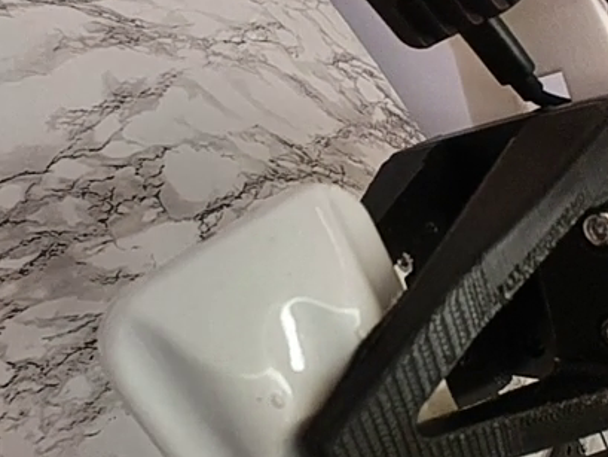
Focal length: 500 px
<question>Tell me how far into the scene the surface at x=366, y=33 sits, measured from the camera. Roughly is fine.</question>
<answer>Approximately 0.70 m.</answer>
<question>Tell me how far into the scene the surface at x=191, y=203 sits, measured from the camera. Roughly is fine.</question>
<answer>Approximately 0.29 m.</answer>
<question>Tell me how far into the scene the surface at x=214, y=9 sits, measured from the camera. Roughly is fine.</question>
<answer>Approximately 0.44 m.</answer>
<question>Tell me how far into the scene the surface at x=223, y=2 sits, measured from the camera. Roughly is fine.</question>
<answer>Approximately 0.46 m.</answer>
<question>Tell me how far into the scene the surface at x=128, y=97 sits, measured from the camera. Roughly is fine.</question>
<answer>Approximately 0.31 m.</answer>
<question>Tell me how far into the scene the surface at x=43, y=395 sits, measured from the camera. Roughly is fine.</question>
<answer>Approximately 0.18 m.</answer>
